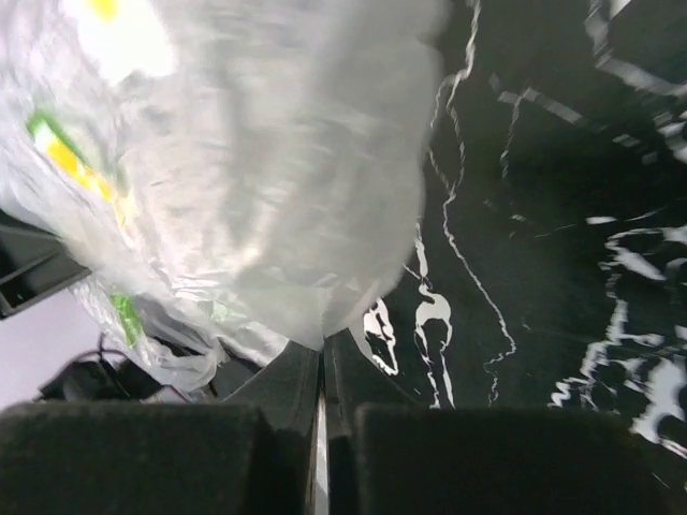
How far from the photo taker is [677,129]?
115mm

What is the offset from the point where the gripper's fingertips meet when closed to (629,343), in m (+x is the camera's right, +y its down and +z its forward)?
(0.099, 0.007, 0.003)

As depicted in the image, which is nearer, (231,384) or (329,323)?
(329,323)

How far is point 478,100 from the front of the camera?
0.147 meters

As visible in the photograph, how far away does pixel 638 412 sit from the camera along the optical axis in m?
0.163

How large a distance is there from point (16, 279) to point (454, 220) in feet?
0.993

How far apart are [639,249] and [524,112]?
52 millimetres

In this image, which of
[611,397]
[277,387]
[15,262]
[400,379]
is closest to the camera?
[277,387]

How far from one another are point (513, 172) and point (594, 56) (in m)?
0.040

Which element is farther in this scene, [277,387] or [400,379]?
[400,379]

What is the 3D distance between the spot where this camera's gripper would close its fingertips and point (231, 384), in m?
0.389

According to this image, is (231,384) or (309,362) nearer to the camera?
(309,362)

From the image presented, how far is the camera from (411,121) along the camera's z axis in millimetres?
161

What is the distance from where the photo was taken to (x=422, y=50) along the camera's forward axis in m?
0.151

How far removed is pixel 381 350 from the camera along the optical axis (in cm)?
25.6

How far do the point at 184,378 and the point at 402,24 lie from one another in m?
0.454

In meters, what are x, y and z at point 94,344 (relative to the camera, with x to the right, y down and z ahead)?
(-0.459, 0.161, 0.839)

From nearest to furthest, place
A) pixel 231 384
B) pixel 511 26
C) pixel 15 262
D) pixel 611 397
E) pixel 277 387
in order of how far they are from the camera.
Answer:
pixel 277 387
pixel 511 26
pixel 611 397
pixel 15 262
pixel 231 384

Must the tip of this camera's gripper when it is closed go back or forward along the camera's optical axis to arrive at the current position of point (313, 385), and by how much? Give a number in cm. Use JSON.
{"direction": "back", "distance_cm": 5.8}

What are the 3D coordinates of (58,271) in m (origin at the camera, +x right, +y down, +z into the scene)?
(-0.195, 0.010, 0.311)

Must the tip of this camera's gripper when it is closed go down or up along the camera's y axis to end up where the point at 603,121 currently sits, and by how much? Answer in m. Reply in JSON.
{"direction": "up", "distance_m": 0.057}

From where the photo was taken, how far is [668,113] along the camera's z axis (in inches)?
4.53

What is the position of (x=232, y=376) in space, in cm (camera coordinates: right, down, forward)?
(-11.9, 12.6, 49.1)

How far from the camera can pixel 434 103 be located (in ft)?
0.522

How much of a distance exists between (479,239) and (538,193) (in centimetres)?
3.0

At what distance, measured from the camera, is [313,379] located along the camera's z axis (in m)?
0.093
